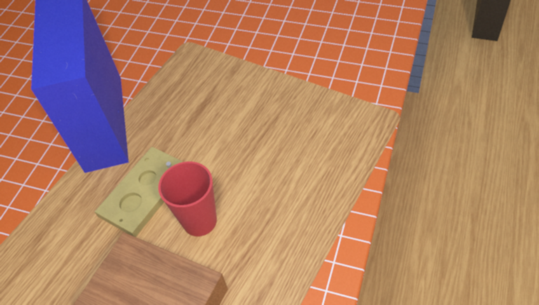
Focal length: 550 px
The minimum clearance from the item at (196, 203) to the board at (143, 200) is 40 millimeters.
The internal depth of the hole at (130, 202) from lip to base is 8 millimeters.
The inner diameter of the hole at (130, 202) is 34 millimeters.
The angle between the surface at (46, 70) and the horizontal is 0°.
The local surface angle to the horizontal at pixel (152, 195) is 0°.
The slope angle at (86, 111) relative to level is 90°.
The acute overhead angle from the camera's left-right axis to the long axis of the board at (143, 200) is 59°.
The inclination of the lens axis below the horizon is 53°.
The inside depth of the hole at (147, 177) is 7 millimeters.
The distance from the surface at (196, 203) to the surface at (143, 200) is 144 millimeters.
